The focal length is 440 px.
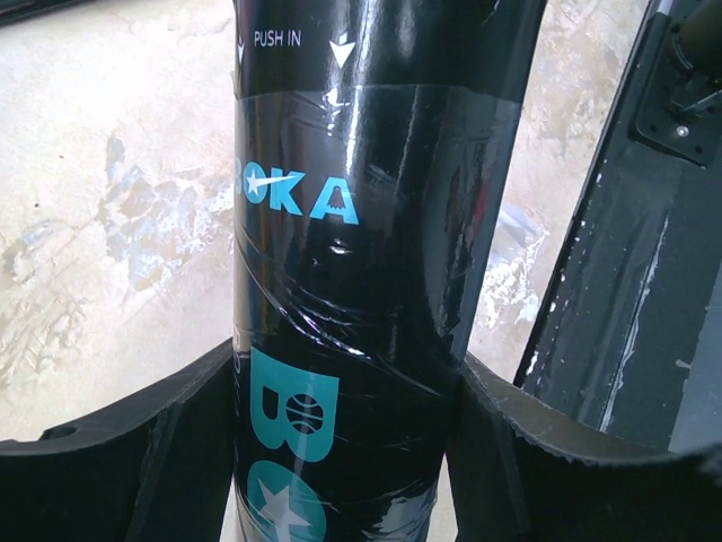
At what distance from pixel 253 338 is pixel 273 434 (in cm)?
2.3

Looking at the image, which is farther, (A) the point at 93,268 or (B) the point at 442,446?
(A) the point at 93,268

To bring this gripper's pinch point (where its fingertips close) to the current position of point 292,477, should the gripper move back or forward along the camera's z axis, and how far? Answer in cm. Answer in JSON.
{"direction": "back", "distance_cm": 4.8}

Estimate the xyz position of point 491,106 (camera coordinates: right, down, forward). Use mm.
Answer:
(23, -32, 82)

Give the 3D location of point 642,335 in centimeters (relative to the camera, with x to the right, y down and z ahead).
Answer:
(20.1, 4.5, 31.9)

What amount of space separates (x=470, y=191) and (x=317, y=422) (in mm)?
58

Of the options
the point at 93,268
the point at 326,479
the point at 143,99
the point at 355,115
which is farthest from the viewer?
the point at 143,99

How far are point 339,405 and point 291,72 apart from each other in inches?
2.57

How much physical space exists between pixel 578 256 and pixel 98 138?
36.5 centimetres

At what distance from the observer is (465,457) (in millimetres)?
105

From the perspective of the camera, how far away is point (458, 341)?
10.1cm

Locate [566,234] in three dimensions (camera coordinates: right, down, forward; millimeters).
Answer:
(153, -31, 338)

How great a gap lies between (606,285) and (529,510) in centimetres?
30.5

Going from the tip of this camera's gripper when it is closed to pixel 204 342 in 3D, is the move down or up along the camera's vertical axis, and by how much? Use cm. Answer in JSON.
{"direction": "down", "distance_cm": 2.1}

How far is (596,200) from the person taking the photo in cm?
34.2

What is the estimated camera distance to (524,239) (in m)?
0.33

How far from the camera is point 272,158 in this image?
0.272ft

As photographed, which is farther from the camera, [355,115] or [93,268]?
[93,268]

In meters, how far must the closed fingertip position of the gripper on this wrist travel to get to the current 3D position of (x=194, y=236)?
0.20

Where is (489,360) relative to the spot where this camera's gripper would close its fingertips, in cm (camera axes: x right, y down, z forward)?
(9.4, 3.7, 16.4)

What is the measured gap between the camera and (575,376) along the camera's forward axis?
31.1 centimetres

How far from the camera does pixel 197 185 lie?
0.32 meters

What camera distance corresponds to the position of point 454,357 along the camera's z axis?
0.333ft

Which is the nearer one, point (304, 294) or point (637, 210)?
point (304, 294)

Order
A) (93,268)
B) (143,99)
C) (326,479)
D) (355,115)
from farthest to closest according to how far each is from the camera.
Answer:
(143,99) → (93,268) → (326,479) → (355,115)

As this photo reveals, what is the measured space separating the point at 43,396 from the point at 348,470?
0.28m

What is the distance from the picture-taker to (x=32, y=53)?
32.2 centimetres
